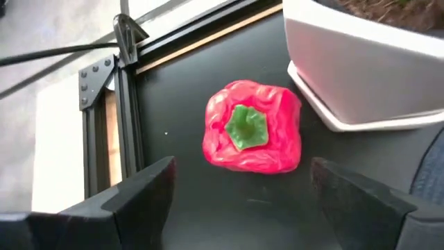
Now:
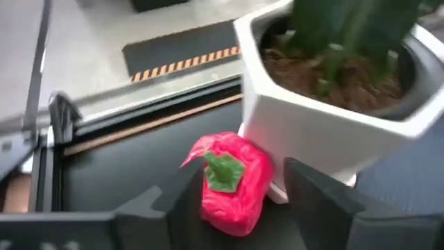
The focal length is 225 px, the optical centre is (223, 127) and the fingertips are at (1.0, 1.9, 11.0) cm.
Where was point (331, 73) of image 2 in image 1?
out of view
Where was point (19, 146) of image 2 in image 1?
[103, 66]
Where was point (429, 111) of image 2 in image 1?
out of view
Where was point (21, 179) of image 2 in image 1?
[110, 94]
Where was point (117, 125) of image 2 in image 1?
[172, 43]
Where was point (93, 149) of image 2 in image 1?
[158, 67]
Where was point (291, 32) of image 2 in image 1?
out of view
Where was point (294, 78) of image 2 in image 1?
out of view
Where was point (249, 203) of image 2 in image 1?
[287, 147]
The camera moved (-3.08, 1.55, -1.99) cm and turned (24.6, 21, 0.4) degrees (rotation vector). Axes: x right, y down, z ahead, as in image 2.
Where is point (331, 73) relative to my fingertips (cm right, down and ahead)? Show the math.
Match in image 1: out of view, so can't triangulate
Depth ~ 13.4 cm
Right of the camera = (x - centre x) * depth / focal length = (331 - 223) * 13.4 / 225 = 6.4 cm
Down from the camera = (y - centre y) * depth / focal length = (73 - 127) * 13.4 / 225 = -3.2 cm
From the fingertips = (right, down, depth) - fingertips = (6.4, -3.2, 13.4) - (1.0, 1.9, 11.0) = (5.4, -5.1, 2.4) cm
Between the fingers? no
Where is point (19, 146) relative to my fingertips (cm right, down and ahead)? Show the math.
Match in image 1: (103, 66)
Lens distortion: small
Corrected for the turn = (103, 66) rotated by (-24.6, -21, -0.4) degrees = (-31, 163)
Parallax in x = -31 - 19 = -50 px
Pixels from centre = -31 - 223 = -254 px
Depth = (focal length * move right - pixels from centre * move ahead) / parallax = (225 * (-3.08) - (-254) * (-1.99)) / (-50) = (-693 - 505.46) / (-50) = -1198.46 / (-50) = 24.0 cm
Right of the camera ~ -22.1 cm
Down from the camera ~ 2.1 cm
From the fingertips = (right, down, depth) - fingertips = (-22.1, 2.1, 24.0) - (1.0, 1.9, 11.0) = (-23.1, 0.2, 13.0) cm
Between the fingers? no
